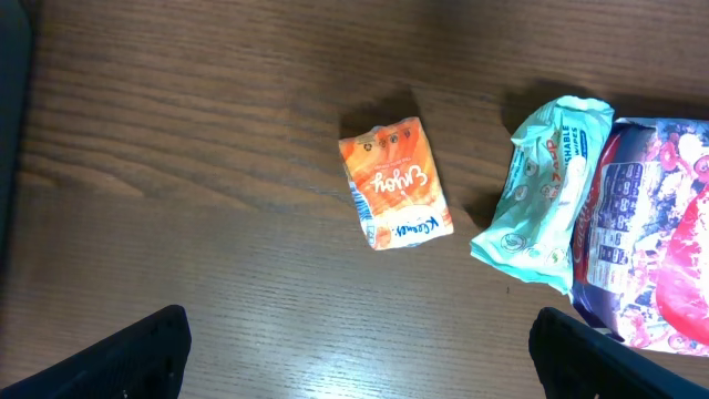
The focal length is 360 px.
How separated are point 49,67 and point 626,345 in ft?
1.321

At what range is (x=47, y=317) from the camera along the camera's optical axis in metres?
0.244

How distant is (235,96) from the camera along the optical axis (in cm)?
24.0

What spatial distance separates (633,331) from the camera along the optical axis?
20.3cm

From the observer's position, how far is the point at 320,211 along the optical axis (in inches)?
9.63

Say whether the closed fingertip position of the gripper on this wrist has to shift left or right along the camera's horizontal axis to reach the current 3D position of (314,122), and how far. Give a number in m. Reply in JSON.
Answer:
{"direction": "left", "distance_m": 0.029}

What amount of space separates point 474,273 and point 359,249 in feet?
0.266

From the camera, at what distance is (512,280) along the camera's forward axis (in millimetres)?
249

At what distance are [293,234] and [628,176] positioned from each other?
0.672 feet

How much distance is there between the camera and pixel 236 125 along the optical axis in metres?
0.241

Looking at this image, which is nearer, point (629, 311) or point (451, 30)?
point (629, 311)

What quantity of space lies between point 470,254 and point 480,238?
37 mm

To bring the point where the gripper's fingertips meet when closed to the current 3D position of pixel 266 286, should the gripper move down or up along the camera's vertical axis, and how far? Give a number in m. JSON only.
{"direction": "down", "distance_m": 0.025}

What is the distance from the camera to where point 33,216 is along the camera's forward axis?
241 mm

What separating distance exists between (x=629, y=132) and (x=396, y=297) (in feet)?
0.568

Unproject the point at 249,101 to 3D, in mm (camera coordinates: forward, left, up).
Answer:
(240, 73, 66)

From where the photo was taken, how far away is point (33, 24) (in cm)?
23.6

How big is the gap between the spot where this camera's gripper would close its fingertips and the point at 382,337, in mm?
166

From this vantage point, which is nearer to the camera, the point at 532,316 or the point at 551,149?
the point at 551,149

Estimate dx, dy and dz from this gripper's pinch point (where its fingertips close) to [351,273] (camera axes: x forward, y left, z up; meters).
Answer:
(0.152, 0.004, -0.016)

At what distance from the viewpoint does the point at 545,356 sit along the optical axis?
89 mm

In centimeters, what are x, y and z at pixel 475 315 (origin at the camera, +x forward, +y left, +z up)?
(24.9, -8.1, -8.0)

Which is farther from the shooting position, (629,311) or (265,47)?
(265,47)

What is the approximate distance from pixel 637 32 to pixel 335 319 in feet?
0.936

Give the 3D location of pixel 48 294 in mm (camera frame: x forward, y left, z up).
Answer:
(244, 213, -64)
